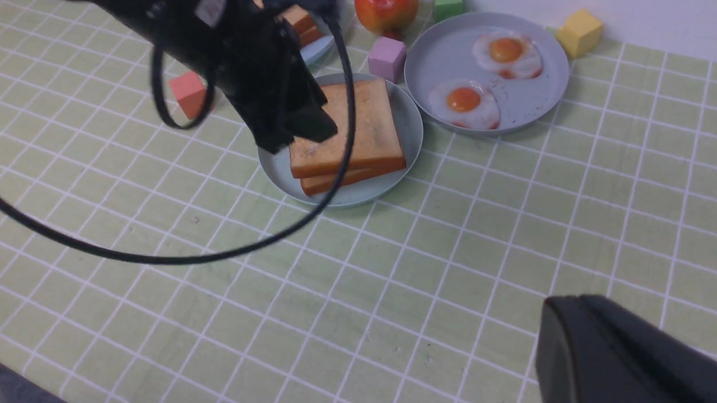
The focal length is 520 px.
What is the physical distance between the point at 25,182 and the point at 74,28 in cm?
27.5

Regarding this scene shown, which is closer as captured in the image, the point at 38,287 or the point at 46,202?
the point at 38,287

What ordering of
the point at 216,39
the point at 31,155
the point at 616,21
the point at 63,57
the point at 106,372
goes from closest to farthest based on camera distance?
the point at 216,39 < the point at 106,372 < the point at 616,21 < the point at 31,155 < the point at 63,57

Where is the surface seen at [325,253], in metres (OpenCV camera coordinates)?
(-0.034, 0.054, 0.536)

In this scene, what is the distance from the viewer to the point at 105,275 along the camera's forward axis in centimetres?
55.9

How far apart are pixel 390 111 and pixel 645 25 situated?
1.019 feet

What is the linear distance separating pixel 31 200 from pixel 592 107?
25.86 inches

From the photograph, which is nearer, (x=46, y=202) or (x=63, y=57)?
(x=46, y=202)

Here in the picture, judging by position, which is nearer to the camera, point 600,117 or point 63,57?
point 600,117

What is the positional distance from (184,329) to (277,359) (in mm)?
101

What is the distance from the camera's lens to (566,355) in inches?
3.52

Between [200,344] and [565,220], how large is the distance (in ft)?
1.24

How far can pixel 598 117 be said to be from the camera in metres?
0.57

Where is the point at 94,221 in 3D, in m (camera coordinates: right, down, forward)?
(-0.299, 0.023, 0.598)

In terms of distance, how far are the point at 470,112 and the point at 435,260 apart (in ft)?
0.61

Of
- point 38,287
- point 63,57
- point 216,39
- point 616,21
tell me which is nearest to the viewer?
point 216,39

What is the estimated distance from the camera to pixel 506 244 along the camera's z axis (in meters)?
0.51

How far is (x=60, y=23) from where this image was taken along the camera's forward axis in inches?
31.51

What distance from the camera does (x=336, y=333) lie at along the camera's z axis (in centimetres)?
49.0

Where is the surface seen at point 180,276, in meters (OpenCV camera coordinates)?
(-0.185, 0.079, 0.546)

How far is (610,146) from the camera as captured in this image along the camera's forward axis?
553 millimetres

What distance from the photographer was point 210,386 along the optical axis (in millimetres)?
482

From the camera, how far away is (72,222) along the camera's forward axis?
601mm
